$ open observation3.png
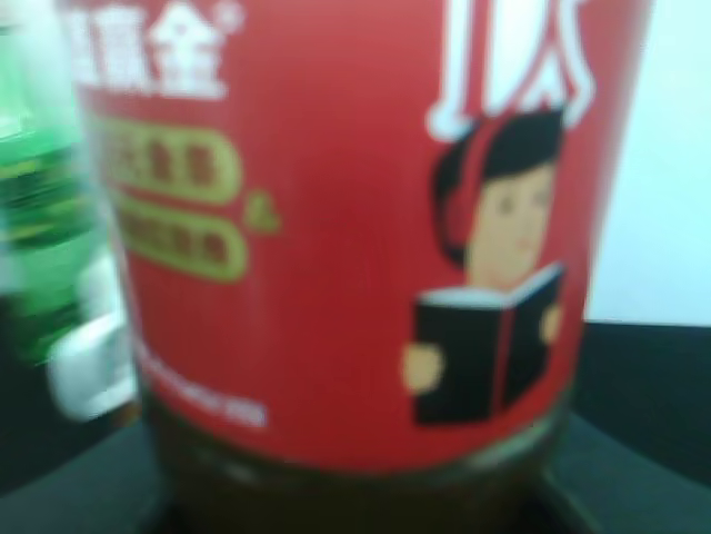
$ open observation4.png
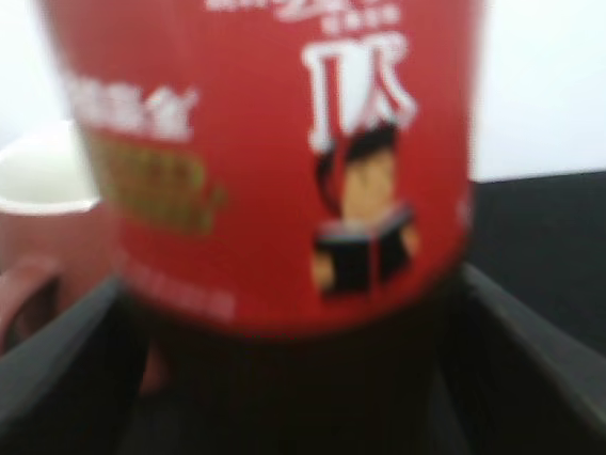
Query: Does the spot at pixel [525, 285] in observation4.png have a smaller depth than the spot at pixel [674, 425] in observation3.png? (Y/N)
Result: Y.
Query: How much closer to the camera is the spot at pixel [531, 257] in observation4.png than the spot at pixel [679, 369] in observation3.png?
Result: 124 mm.
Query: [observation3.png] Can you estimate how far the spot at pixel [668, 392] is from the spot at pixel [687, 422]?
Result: 30 mm.
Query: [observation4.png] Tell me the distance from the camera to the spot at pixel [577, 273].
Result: 291 mm.
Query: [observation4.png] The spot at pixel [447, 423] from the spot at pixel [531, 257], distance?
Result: 128 mm.
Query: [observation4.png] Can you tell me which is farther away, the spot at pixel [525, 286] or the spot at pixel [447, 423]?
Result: The spot at pixel [525, 286].
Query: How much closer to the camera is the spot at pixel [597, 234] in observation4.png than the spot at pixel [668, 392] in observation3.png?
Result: 92 mm.
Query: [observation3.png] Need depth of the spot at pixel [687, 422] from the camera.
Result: 384 mm.
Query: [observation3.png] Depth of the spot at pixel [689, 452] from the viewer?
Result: 362 mm.
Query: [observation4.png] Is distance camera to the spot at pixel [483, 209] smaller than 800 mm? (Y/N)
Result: Y.
